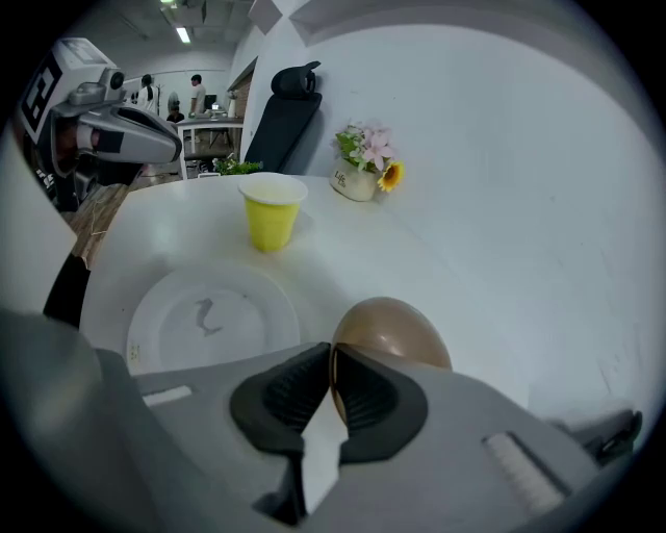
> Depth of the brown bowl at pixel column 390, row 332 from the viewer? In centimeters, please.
about 12.6 centimeters
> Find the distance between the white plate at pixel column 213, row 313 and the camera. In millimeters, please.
about 118 millimeters
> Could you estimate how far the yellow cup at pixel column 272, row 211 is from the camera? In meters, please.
about 0.142 meters
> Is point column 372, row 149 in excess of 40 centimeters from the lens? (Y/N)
N
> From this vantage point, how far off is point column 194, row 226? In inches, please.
about 6.8 inches
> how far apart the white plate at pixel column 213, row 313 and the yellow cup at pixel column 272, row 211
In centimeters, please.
about 11.0 centimeters
